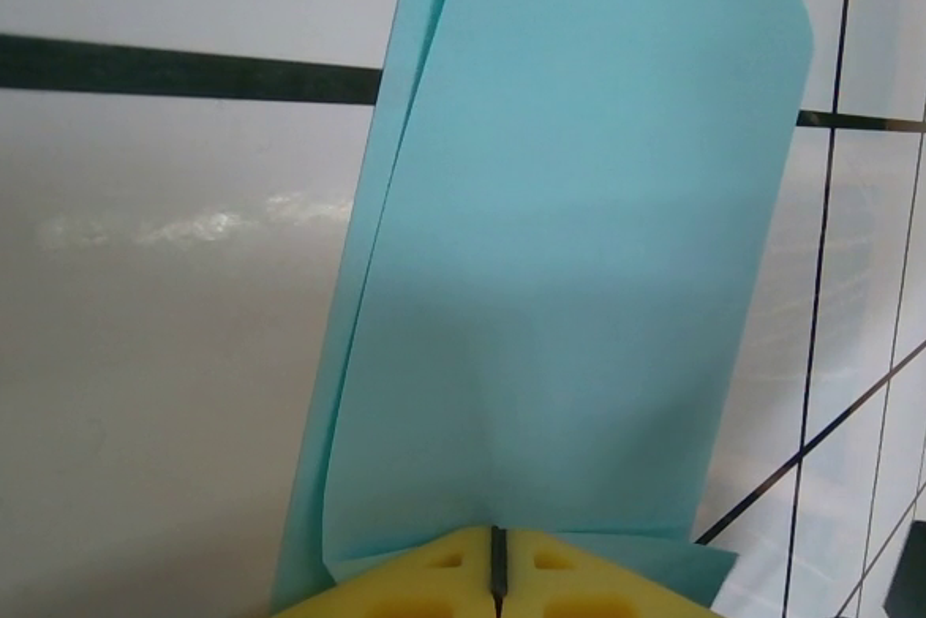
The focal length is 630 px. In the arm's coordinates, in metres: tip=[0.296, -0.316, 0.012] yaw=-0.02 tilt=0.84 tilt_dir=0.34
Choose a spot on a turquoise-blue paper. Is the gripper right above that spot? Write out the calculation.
Turquoise-blue paper: at (585, 114)
Going straight down, the gripper lands at: (482, 551)
Offset right in the image ≈ 0.021 m
Offset up in the image ≈ 0.065 m
Image right, in the arm's axes = (cos(yaw), sin(yaw)) = (cos(-0.02), sin(-0.02)) = (1.000, -0.020)
Image up, in the arm's axes = (-sin(yaw), cos(yaw)) = (0.020, 1.000)
Move = offset right × image right + offset up × image up = 0.021 × (1.000, -0.020) + 0.065 × (0.020, 1.000) = (0.022, 0.065) m
New position = tip + move = (0.296, -0.316) + (0.022, 0.065) = (0.318, -0.251) m
Distance to move = √(0.022² + 0.065²) = 0.069 m
Lined up (within 0.02 m)? 0.069 ≥ 0.02, so no
